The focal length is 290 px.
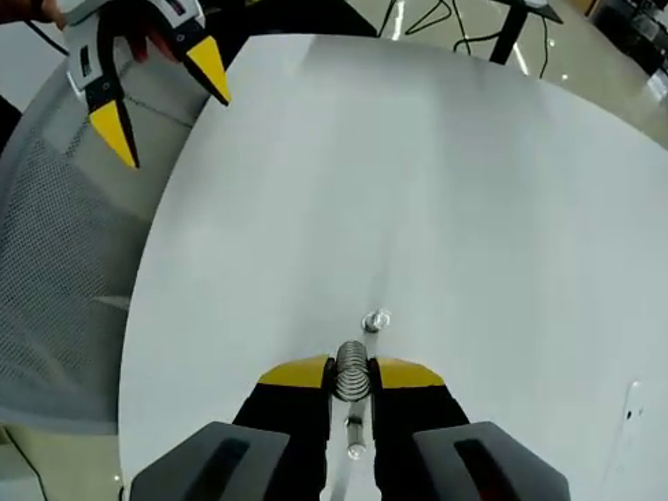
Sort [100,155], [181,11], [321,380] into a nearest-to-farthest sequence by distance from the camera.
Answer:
[321,380] < [181,11] < [100,155]

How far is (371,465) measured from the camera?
0.19 meters

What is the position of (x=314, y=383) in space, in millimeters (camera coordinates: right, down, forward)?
(-7, 45, 91)

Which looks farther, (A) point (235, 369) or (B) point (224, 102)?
(A) point (235, 369)

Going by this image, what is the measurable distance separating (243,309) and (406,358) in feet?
0.46

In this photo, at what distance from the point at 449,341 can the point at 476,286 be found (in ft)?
0.18

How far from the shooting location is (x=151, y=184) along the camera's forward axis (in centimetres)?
30.0

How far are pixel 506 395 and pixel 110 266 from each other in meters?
0.44

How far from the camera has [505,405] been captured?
0.20 m

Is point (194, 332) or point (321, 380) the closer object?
point (321, 380)

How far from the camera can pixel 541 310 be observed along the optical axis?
0.22 metres

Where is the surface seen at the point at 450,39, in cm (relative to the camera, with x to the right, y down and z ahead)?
(73.1, -133.2, 137.4)

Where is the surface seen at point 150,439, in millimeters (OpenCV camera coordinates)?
(-180, 187, 196)

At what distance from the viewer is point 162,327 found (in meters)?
0.23

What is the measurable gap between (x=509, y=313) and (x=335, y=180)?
203 mm

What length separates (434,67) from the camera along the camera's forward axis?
314 millimetres

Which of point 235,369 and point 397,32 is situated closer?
point 235,369

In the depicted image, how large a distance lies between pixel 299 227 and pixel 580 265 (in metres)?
0.30

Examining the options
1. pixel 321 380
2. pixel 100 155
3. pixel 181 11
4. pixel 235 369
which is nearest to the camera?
pixel 321 380

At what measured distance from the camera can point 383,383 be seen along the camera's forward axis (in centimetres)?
9.0

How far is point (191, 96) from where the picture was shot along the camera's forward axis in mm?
300

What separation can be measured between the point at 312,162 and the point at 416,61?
8.56 inches

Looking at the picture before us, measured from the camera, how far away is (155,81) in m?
0.26
